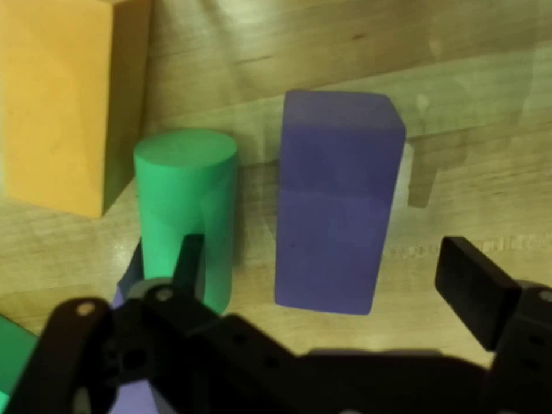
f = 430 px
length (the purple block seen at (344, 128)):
79 mm
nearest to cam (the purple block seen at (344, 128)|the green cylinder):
the purple block
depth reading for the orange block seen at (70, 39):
125 mm
